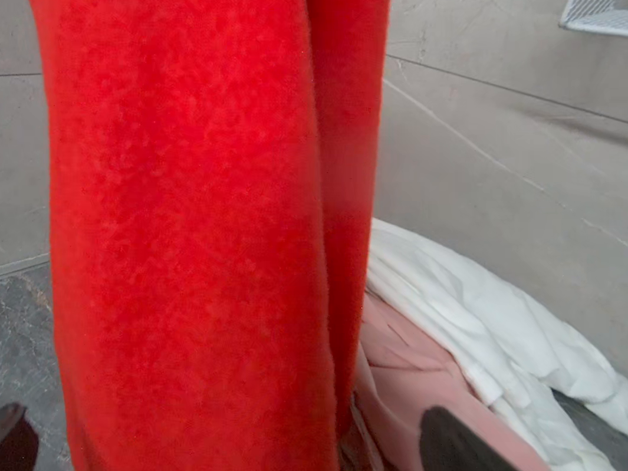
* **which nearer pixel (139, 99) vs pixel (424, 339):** pixel (139, 99)
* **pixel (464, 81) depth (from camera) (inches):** 18.1
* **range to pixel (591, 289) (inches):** 17.5
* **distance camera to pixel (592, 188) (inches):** 16.5
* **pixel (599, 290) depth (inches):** 17.4
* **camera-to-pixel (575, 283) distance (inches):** 17.8
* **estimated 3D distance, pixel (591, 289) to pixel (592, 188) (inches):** 3.6
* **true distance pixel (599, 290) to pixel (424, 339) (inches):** 9.2
